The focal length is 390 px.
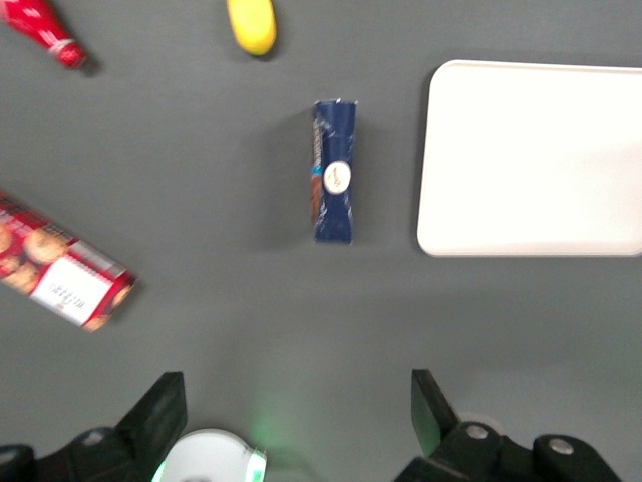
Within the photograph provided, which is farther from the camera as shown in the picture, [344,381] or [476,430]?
[344,381]

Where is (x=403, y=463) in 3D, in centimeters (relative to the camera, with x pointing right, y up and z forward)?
(13.5, -36.7, 65.5)

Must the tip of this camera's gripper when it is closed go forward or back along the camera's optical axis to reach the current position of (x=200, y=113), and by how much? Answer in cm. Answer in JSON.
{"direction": "forward", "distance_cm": 27.4}

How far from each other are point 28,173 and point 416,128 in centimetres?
46.4

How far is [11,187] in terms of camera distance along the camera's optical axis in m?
0.459

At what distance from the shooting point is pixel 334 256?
530mm

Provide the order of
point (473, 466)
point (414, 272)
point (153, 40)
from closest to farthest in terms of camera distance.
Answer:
point (473, 466)
point (153, 40)
point (414, 272)

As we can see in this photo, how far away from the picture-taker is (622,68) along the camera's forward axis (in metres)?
0.467

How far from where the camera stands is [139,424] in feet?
0.374

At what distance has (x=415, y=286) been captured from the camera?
55.4 centimetres

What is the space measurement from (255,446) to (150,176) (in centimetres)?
45.3

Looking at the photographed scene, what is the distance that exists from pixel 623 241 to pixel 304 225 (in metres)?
0.456

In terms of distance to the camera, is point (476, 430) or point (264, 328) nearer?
point (476, 430)

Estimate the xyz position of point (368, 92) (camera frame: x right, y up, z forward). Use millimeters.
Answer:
(53, 183, 463)

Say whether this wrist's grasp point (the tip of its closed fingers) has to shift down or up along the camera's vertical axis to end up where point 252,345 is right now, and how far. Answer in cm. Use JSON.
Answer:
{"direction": "down", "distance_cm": 8.9}

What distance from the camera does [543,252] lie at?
54.5 cm

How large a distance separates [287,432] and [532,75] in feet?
1.992

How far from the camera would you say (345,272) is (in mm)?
539

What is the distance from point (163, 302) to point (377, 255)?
0.966 ft

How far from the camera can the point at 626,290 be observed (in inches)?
22.06

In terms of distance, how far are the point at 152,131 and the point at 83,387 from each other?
1.232 ft

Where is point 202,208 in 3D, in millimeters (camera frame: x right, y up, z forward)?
(-150, 47, 478)

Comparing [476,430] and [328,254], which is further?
[328,254]

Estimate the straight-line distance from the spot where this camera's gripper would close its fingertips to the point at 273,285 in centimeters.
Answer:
37.0

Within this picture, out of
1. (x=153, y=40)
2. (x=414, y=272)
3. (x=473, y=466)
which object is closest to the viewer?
(x=473, y=466)

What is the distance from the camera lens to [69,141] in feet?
1.445

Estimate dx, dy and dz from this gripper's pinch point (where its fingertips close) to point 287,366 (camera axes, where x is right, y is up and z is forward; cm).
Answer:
(-4.2, -12.4, 41.1)
